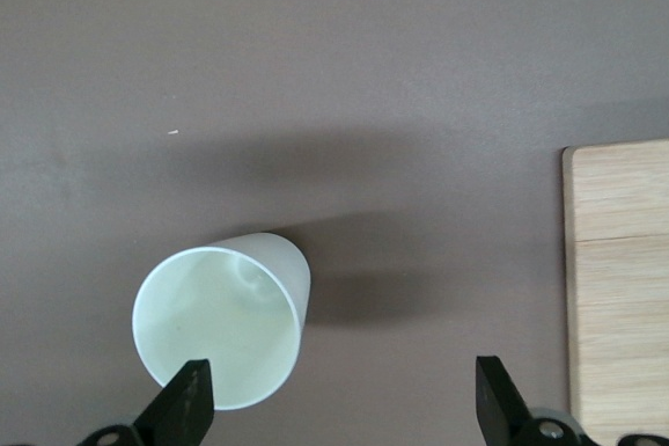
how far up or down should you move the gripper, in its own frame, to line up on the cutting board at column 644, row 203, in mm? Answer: up: 49
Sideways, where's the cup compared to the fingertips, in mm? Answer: left: 77
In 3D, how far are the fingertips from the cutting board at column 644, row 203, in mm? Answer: 189
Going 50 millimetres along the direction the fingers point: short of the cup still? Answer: yes
